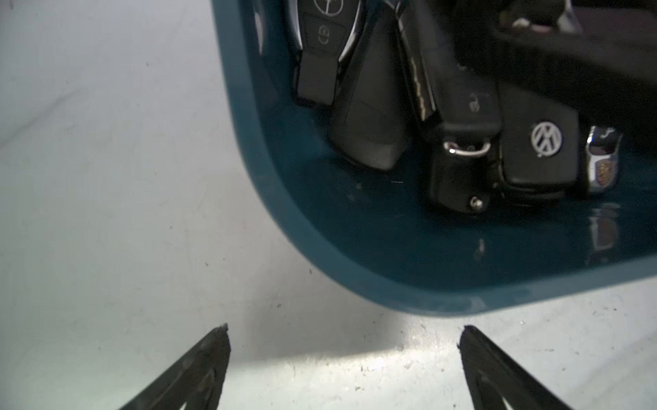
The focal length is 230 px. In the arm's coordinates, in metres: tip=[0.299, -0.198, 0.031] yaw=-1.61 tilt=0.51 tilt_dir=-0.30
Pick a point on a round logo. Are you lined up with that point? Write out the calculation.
Round logo: pixel (546, 133)
Where the gripper would land: (329, 317)
Gap right in the image ≈ 0.081 m
Gap up in the image ≈ 0.075 m
Image right, in the arm's axes = (cos(yaw), sin(yaw)) = (cos(-1.61), sin(-1.61)) = (-0.039, -0.999)
Image up, in the arm's axes = (-sin(yaw), cos(yaw)) = (0.999, -0.039)
Move = gap right × image right + gap up × image up = 0.081 × (-0.039, -0.999) + 0.075 × (0.999, -0.039) = (0.072, -0.084) m
New position = tip + move = (0.299, -0.198) + (0.072, -0.084) = (0.371, -0.282) m
Distance to move = √(0.072² + (-0.084)²) = 0.111 m
Lined up (within 0.02 m)? 0.111 ≥ 0.02, so no
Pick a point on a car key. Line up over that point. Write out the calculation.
Car key: pixel (325, 23)
Where the gripper would land: (329, 317)
Gap right in the image ≈ -0.003 m
Gap up in the image ≈ 0.118 m
Image right, in the arm's axes = (cos(yaw), sin(yaw)) = (cos(-1.61), sin(-1.61)) = (-0.039, -0.999)
Image up, in the arm's axes = (-sin(yaw), cos(yaw)) = (0.999, -0.039)
Move = gap right × image right + gap up × image up = -0.003 × (-0.039, -0.999) + 0.118 × (0.999, -0.039) = (0.118, -0.002) m
New position = tip + move = (0.299, -0.198) + (0.118, -0.002) = (0.417, -0.200) m
Distance to move = √(0.118² + (-0.002)²) = 0.118 m
Already lined up (within 0.02 m)? 0.118 ≥ 0.02, so no
